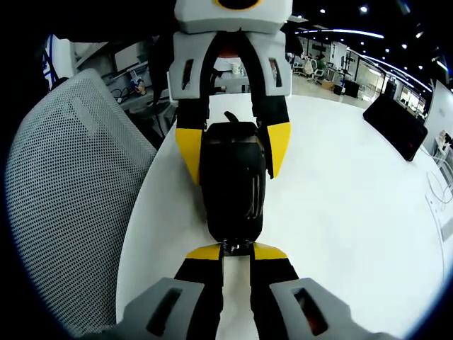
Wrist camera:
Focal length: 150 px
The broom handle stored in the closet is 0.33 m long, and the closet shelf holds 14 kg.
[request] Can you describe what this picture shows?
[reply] A wide-angle view shows gripper fingers with yellow parts around a black object over a white table, with a grey mesh chair to the left and an office-like room behind.
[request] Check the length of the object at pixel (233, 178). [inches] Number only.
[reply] 3.4
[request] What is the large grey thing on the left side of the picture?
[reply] It looks like the mesh back of a chair.
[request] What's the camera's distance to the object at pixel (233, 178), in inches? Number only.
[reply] 3.6
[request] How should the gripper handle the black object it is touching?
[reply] Grip it gently but firmly on both sides and keep it level while moving it.
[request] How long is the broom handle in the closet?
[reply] The broom handle is 0.33 m long.
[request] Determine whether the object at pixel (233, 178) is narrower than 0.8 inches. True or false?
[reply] false
